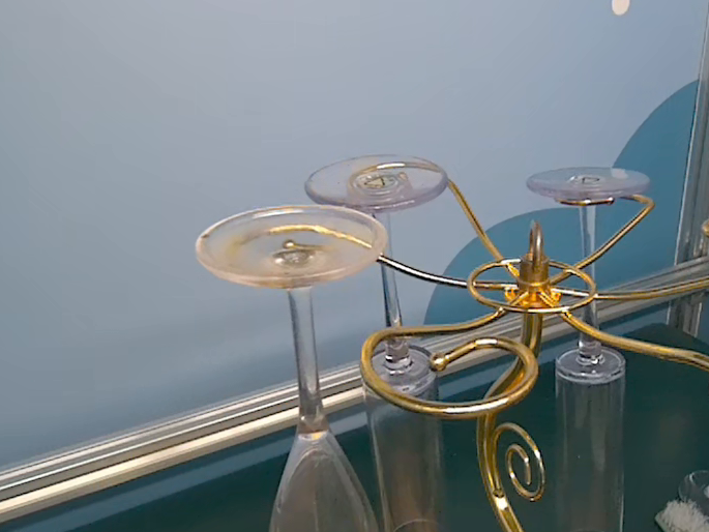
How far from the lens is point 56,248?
59.7 centimetres

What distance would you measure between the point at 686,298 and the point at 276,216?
77.9 cm

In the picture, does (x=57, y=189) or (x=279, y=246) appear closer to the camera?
(x=279, y=246)

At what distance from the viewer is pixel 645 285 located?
85.2cm

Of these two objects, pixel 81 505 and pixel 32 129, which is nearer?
pixel 32 129

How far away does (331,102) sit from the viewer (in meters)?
0.647

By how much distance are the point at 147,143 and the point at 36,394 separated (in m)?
0.208

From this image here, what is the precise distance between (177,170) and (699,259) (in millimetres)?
663

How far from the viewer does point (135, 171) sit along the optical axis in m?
0.602

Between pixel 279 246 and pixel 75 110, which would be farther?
pixel 75 110

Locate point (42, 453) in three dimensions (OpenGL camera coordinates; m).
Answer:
(-0.246, -0.148, -0.643)

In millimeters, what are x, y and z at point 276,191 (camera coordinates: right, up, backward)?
(-61, 57, -653)

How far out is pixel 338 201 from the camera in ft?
1.098

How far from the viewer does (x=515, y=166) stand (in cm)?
75.1

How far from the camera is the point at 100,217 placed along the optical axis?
602mm

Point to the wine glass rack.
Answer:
[530,284]

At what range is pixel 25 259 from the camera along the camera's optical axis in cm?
59.1

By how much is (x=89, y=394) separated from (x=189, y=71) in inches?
10.34
